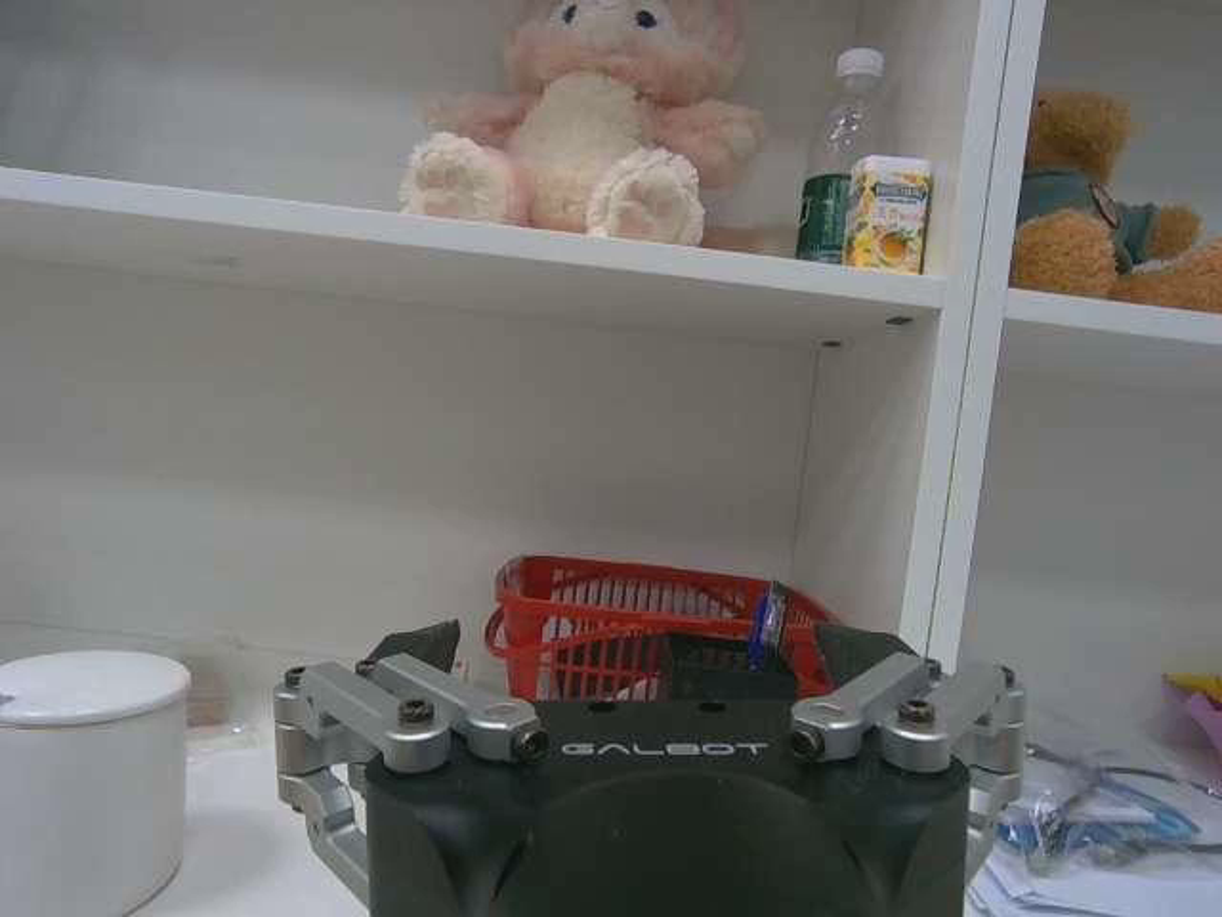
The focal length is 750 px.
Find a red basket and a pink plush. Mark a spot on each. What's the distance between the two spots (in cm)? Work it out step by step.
Red basket: at (579, 629), depth ≈ 50.8 cm
Pink plush: at (613, 134), depth ≈ 53.3 cm
Difference in the image plane ≈ 35.0 cm
Depth difference = 53.3 - 50.8 = 2.5 cm
Total distance = √(difference in the image plane² + depth difference²) = √(35.0² + 2.5²) = 35.1 cm
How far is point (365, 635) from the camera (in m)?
0.68
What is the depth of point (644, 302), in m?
0.53
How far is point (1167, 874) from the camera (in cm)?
43.7
